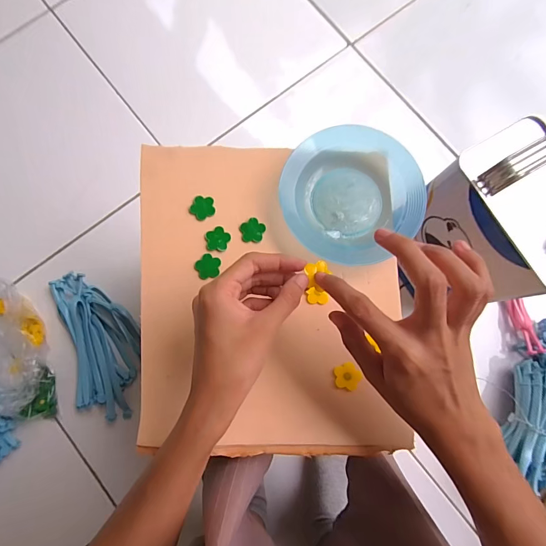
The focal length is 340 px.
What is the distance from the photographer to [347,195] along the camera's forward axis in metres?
0.339

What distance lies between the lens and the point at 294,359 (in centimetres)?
31.0

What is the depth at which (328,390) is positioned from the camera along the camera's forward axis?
12.10 inches

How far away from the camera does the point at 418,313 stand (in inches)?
8.71

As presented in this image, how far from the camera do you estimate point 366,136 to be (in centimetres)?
33.5

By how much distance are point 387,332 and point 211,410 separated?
124 mm

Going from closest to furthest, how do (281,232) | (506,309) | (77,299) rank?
(281,232)
(77,299)
(506,309)

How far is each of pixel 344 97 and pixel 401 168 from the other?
0.444 metres

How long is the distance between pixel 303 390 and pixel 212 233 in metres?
0.166

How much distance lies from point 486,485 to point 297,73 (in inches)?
29.02

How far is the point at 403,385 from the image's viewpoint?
231 millimetres

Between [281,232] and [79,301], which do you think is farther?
[79,301]

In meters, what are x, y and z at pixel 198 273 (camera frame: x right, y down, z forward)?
(-0.071, 0.001, 0.318)

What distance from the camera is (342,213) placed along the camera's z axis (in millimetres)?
337

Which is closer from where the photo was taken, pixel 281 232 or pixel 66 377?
pixel 281 232

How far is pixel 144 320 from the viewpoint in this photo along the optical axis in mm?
306

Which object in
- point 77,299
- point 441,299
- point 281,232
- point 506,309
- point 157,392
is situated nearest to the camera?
point 441,299

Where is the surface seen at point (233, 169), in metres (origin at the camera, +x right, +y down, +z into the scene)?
(-0.040, -0.099, 0.334)

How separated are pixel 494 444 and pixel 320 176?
0.827 feet

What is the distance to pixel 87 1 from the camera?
637 millimetres

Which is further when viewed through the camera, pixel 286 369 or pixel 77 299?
pixel 77 299

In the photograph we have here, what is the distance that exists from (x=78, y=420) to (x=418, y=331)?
0.519 meters

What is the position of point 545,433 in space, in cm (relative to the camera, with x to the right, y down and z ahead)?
(36.6, 21.9, 48.8)
